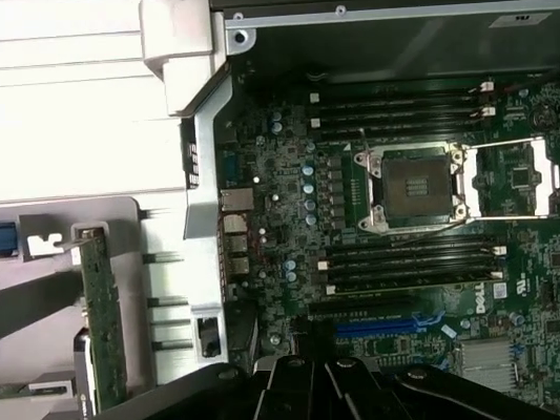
1. Which is closer: pixel x=294, y=2, pixel x=554, y=112?
Pixel x=294, y=2
2. Camera-to-opened processor socket at x=413, y=185 range? Answer in cm.
~34.9 cm
3. What is the distance between the camera and pixel x=394, y=302? Answer in cm.
~34.8 cm
4. Looking at this photo, what's the depth of pixel x=324, y=126? Answer in cm.
~34.4 cm
5. Give me the range from the camera to pixel x=198, y=21. Answer in cm.
~19.8 cm
6. So how far away from us is pixel x=524, y=321 in this picture? Answer in cm.
~35.2 cm
7. What is the depth value of pixel x=96, y=141? Answer in cm.
~37.1 cm
